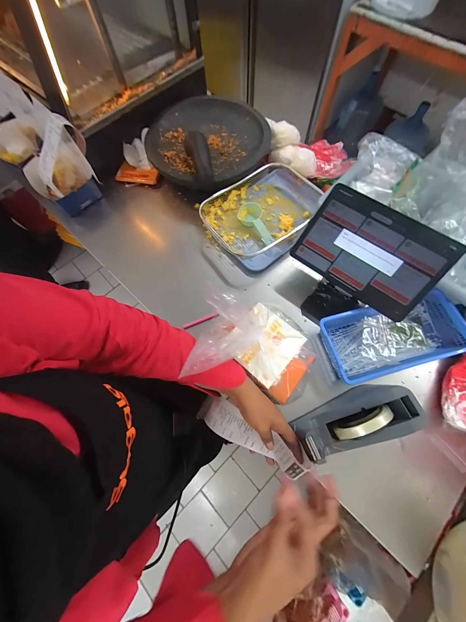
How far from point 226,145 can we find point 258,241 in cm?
31.6

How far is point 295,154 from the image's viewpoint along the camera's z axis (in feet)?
2.053

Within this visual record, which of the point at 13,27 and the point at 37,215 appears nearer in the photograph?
the point at 13,27

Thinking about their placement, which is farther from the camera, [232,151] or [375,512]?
[232,151]

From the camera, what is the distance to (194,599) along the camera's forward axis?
24.4 cm

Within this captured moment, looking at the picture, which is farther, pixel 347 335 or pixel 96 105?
pixel 96 105

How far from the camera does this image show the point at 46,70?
0.480 m

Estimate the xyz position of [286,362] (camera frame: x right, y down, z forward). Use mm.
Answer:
(89, 87, 378)

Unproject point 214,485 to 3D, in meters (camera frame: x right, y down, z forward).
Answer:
(-0.083, 0.805, 1.047)

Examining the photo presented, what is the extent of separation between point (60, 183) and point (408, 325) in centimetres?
92.9

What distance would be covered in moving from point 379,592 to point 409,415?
769 mm

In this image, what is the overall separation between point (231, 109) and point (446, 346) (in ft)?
2.631

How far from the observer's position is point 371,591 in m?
0.698

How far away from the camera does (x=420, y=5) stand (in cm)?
100.2

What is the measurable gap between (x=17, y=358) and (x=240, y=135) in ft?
2.416

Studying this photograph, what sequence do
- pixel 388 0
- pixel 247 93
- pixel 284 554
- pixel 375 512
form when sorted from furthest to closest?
pixel 247 93 → pixel 388 0 → pixel 375 512 → pixel 284 554

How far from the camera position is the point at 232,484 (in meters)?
1.039

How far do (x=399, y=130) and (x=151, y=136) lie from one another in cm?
144.9

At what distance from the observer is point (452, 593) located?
32.2 centimetres

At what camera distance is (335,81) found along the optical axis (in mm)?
1241

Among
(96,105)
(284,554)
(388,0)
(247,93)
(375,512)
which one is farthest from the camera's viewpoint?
(247,93)

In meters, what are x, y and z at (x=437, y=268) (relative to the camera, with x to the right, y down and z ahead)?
(0.359, -0.073, 0.399)

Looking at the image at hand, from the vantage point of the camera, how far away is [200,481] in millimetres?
1048
